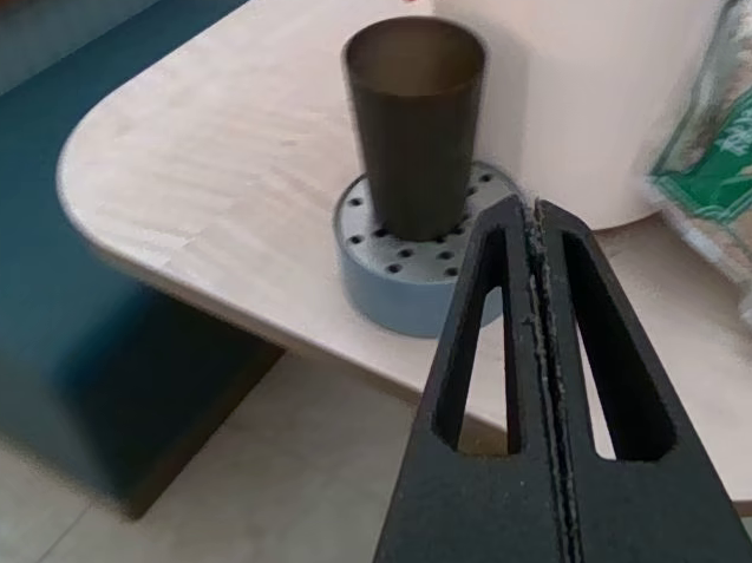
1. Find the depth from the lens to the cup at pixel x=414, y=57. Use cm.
The cup at pixel x=414, y=57 is at a depth of 42.3 cm.
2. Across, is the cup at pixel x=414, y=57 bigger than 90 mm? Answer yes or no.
No.
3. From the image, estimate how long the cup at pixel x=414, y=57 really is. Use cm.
In real life, the cup at pixel x=414, y=57 is about 12.8 cm long.
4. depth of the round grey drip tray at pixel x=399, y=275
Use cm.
The round grey drip tray at pixel x=399, y=275 appears at a camera distance of 44.2 cm.
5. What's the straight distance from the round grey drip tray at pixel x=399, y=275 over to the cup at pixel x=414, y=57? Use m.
distance from the round grey drip tray at pixel x=399, y=275 to the cup at pixel x=414, y=57 is roughly 0.123 m
